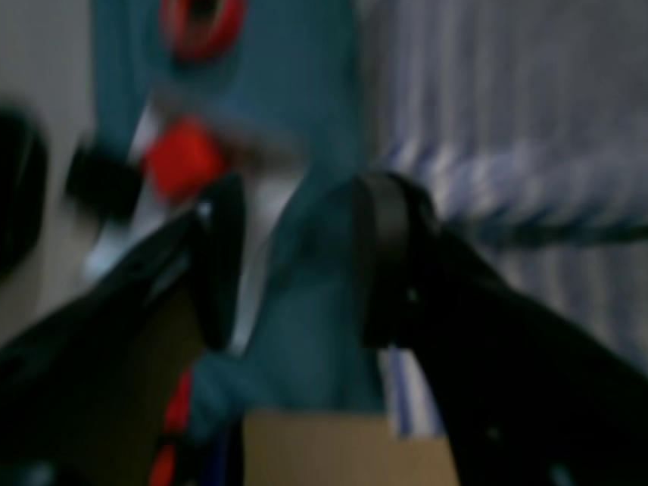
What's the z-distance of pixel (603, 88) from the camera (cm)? 18.8 cm
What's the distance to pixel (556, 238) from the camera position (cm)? 19.7 cm
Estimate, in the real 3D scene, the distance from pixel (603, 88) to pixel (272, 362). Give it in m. 0.216 m
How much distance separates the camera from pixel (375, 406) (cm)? 22.5 cm
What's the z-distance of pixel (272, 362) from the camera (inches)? 9.4 in
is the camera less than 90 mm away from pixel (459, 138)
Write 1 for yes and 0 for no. 0
